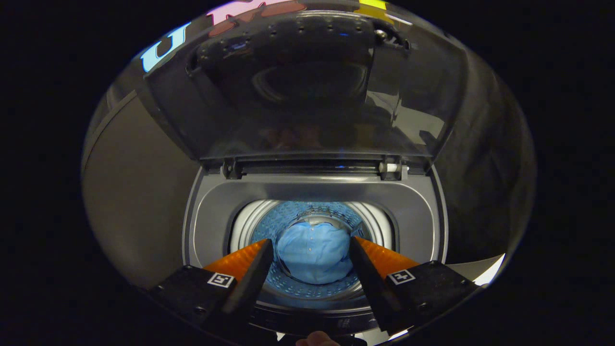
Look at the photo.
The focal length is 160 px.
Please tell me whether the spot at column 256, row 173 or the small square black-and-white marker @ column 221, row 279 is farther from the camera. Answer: The spot at column 256, row 173 is more distant.
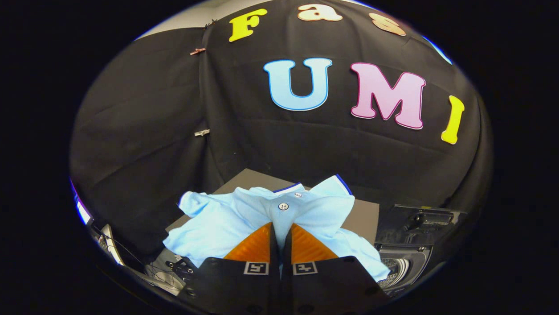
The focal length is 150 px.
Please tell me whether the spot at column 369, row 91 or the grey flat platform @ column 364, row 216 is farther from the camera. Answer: The spot at column 369, row 91 is more distant.
